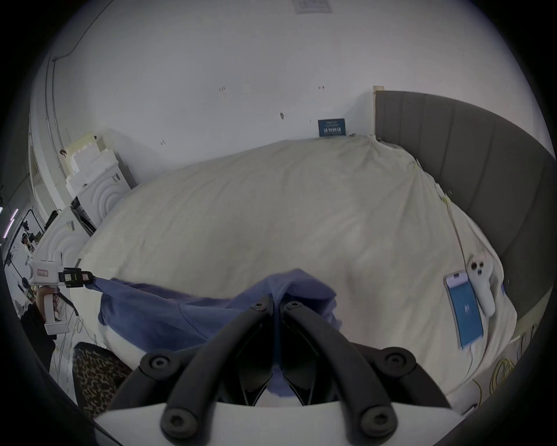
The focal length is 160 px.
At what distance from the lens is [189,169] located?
1.005 m

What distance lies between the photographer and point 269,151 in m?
0.872

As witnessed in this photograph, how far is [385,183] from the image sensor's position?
1.375ft

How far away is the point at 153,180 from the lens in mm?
1088

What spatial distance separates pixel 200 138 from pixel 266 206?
97.8 centimetres

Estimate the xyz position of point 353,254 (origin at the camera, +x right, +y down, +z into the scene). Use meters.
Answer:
(0.143, 0.060, 0.292)

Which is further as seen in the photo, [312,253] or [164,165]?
[164,165]

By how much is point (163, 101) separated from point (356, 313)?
155.9 cm

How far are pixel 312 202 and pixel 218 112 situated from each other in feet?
3.196

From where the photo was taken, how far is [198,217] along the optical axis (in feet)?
1.618

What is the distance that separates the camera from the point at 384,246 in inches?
11.13

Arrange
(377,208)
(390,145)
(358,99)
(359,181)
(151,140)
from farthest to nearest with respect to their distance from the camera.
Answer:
(151,140), (358,99), (390,145), (359,181), (377,208)

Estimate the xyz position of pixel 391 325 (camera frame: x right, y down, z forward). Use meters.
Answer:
(0.174, 0.157, 0.184)

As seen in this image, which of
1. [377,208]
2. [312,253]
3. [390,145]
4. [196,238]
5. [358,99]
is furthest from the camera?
[358,99]

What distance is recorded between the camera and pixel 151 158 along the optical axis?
3.689 feet

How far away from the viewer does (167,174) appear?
3.520 ft

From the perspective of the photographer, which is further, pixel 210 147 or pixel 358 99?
pixel 210 147

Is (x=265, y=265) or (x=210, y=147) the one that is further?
(x=210, y=147)

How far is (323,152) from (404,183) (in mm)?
393

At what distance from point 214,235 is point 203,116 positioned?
0.993m

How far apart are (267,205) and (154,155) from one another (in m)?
1.371

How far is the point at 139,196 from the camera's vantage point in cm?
87.6

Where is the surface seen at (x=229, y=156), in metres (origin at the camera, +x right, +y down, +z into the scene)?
(-0.324, -0.436, 0.987)
